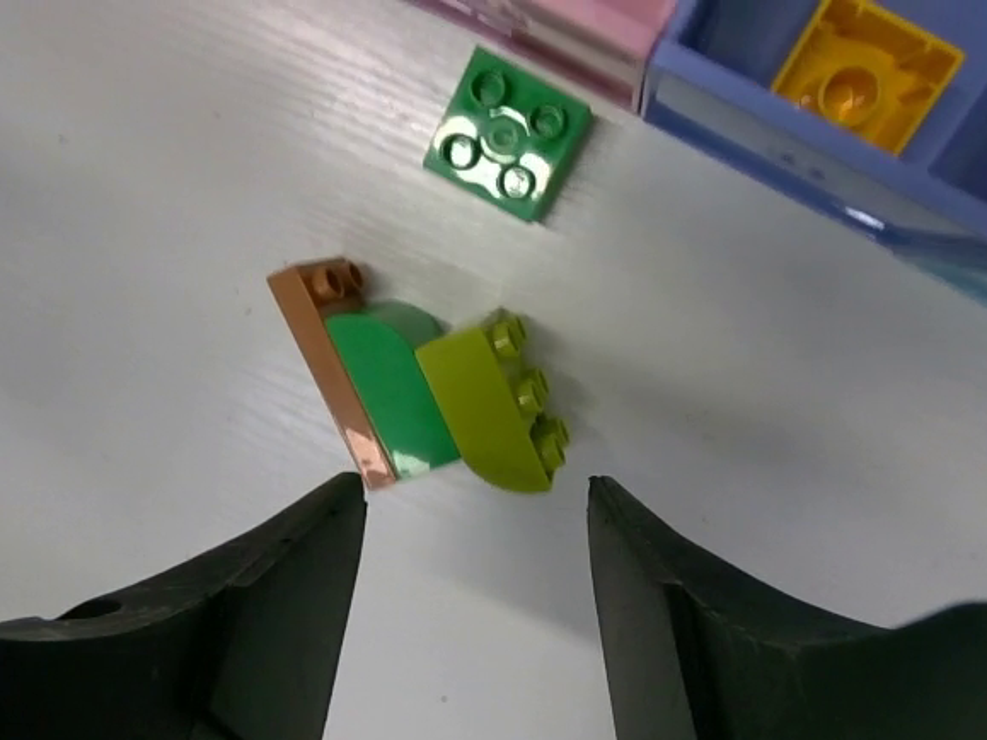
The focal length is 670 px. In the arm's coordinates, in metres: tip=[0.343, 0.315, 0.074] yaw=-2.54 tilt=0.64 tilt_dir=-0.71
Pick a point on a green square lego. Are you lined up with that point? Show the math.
Green square lego: at (505, 135)
Going straight down, the gripper lands at: (496, 452)
Offset right in the picture ≈ 0.000 m
Offset up in the picture ≈ 0.078 m
Picture right, in the arm's axes = (cos(yaw), sin(yaw)) = (cos(-2.54), sin(-2.54)) = (-0.824, -0.566)
Picture up, in the arm's axes = (-sin(yaw), cos(yaw)) = (0.566, -0.824)
Move = offset right × picture right + offset up × picture up = 0.000 × (-0.824, -0.566) + 0.078 × (0.566, -0.824) = (0.044, -0.064) m
New position = tip + move = (0.343, 0.315) + (0.044, -0.064) = (0.387, 0.251) m
Distance to move = √(0.044² + (-0.064)²) = 0.078 m
Lined up (within 0.02 m)? 0.078 ≥ 0.02, so no
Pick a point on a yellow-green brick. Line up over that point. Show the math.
Yellow-green brick: at (493, 411)
Going straight down, the gripper lands at: (496, 452)
Offset right in the picture ≈ 0.000 m
Offset up in the picture ≈ 0.010 m
Picture right, in the arm's axes = (cos(yaw), sin(yaw)) = (cos(-2.54), sin(-2.54)) = (-0.824, -0.566)
Picture up, in the arm's axes = (-sin(yaw), cos(yaw)) = (0.566, -0.824)
Move = offset right × picture right + offset up × picture up = 0.000 × (-0.824, -0.566) + 0.010 × (0.566, -0.824) = (0.006, -0.008) m
New position = tip + move = (0.343, 0.315) + (0.006, -0.008) = (0.349, 0.307) m
Distance to move = √(0.006² + (-0.008)²) = 0.010 m
Lined up already (within 0.02 m)? 0.010 < 0.02, so yes
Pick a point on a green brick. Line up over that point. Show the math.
Green brick: at (391, 389)
Going straight down, the gripper lands at: (496, 452)
Offset right in the picture ≈ -0.027 m
Offset up in the picture ≈ 0.015 m
Picture right, in the arm's axes = (cos(yaw), sin(yaw)) = (cos(-2.54), sin(-2.54)) = (-0.824, -0.566)
Picture up, in the arm's axes = (-sin(yaw), cos(yaw)) = (0.566, -0.824)
Move = offset right × picture right + offset up × picture up = -0.027 × (-0.824, -0.566) + 0.015 × (0.566, -0.824) = (0.031, 0.003) m
New position = tip + move = (0.343, 0.315) + (0.031, 0.003) = (0.374, 0.318) m
Distance to move = √(0.031² + 0.003²) = 0.031 m
Lined up already (within 0.02 m)? 0.031 ≥ 0.02, so no
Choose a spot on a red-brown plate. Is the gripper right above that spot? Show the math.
Red-brown plate: at (323, 365)
Going straight down, the gripper lands at: (496, 452)
Offset right in the picture ≈ -0.046 m
Offset up in the picture ≈ 0.021 m
Picture right, in the arm's axes = (cos(yaw), sin(yaw)) = (cos(-2.54), sin(-2.54)) = (-0.824, -0.566)
Picture up, in the arm's axes = (-sin(yaw), cos(yaw)) = (0.566, -0.824)
Move = offset right × picture right + offset up × picture up = -0.046 × (-0.824, -0.566) + 0.021 × (0.566, -0.824) = (0.050, 0.009) m
New position = tip + move = (0.343, 0.315) + (0.050, 0.009) = (0.393, 0.324) m
Distance to move = √(0.050² + 0.009²) = 0.051 m
Lined up (within 0.02 m)? 0.051 ≥ 0.02, so no
